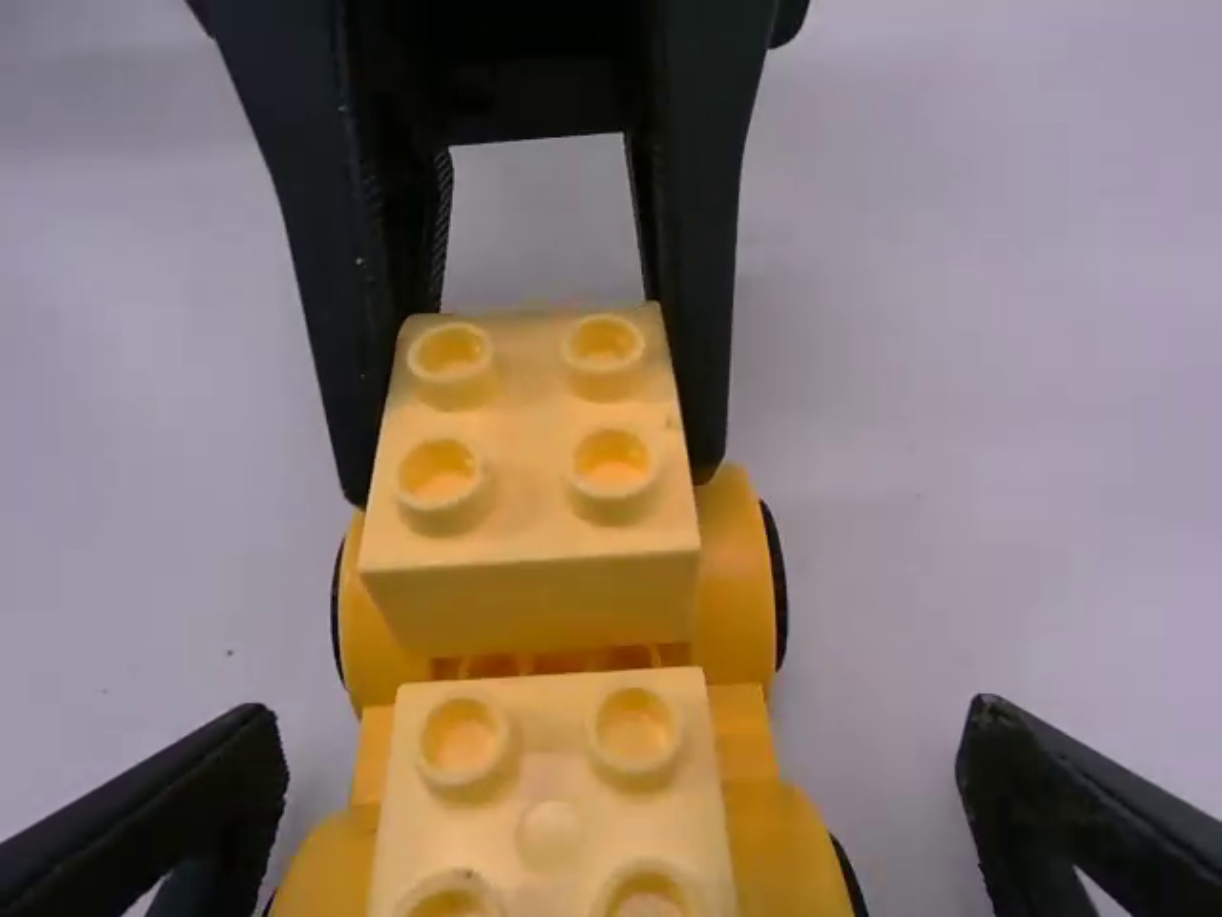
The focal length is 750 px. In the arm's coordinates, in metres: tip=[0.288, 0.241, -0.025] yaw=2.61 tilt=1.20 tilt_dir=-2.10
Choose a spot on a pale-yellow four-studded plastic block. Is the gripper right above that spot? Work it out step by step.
Pale-yellow four-studded plastic block: at (529, 543)
Spot straight below the gripper: (618, 741)
Error right in the image ≈ -0.008 m
Error up in the image ≈ 0.006 m
Image right, in the arm's axes = (cos(yaw), sin(yaw)) = (cos(2.61), sin(2.61)) = (-0.862, 0.507)
Image up, in the arm's axes = (-sin(yaw), cos(yaw)) = (-0.507, -0.862)
Move = error right × image right + error up × image up = -0.008 × (-0.862, 0.507) + 0.006 × (-0.507, -0.862) = (0.004, -0.009) m
New position = tip + move = (0.288, 0.241) + (0.004, -0.009) = (0.292, 0.232) m
Length of the move = √(0.004² + (-0.009)²) = 0.010 m
Lined up (within 0.02 m)? 0.010 < 0.02, so yes
